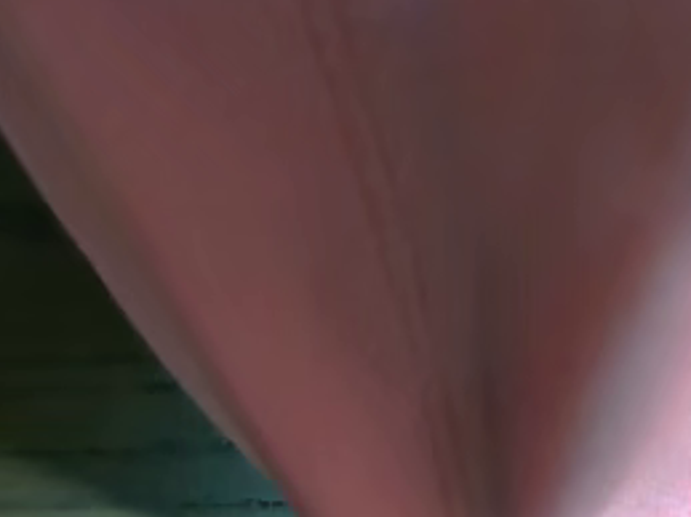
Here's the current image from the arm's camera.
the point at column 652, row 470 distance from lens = 80 mm
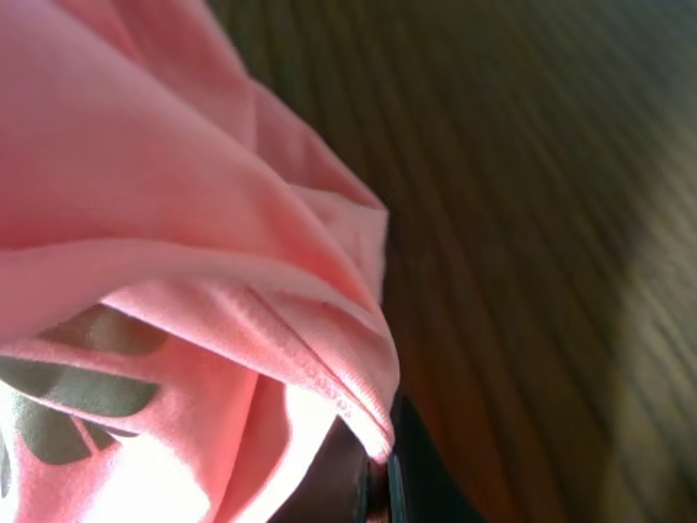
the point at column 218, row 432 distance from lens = 132 mm
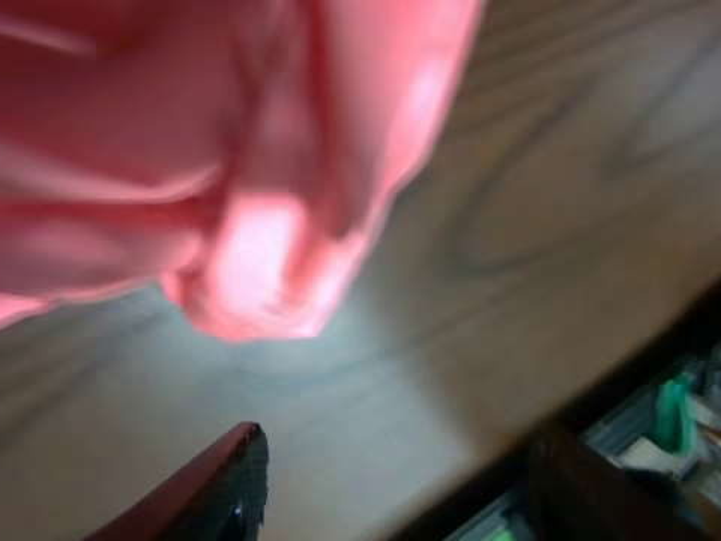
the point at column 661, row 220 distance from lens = 256 mm
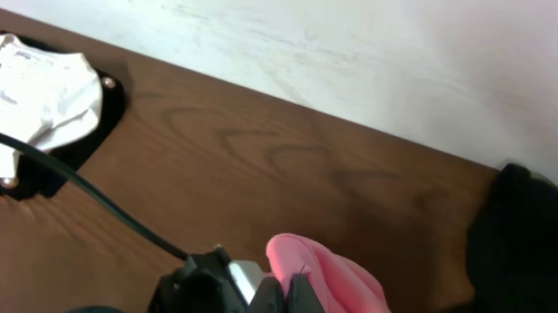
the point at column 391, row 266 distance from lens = 492 mm
